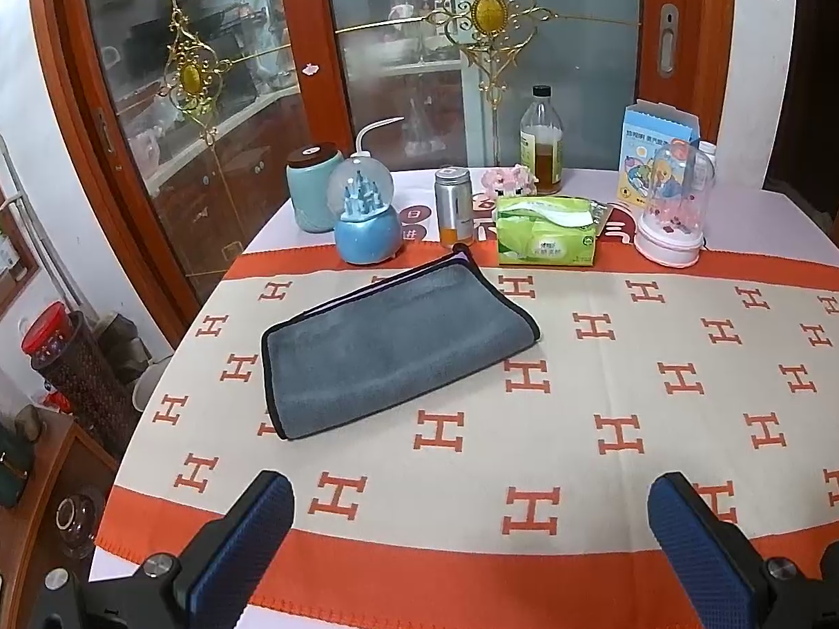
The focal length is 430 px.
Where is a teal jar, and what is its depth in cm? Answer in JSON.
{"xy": [314, 188], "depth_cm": 62.2}
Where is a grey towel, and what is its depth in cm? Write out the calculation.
Position in the image: (393, 344)
Edges: (264, 393), (503, 294)
Span in the image = √((503 − 264)² + (393 − 294)²) = 259 px
Actual span ≈ 29.8 cm
Distance = focal length × actual span / span in the image = 430 × 29.8 / 259 = 49.5 cm
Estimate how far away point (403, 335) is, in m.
0.482
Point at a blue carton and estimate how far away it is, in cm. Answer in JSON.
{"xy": [655, 139], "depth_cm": 58.5}
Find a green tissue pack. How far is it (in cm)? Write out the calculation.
Position in the image: (545, 231)
Edges: (495, 228), (601, 232)
Span in the image = √((601 − 495)² + (232 − 228)²) = 106 px
Actual span ≈ 14.1 cm
Distance = focal length × actual span / span in the image = 430 × 14.1 / 106 = 57.2 cm
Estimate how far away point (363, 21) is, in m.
0.629
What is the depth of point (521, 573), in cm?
30.8
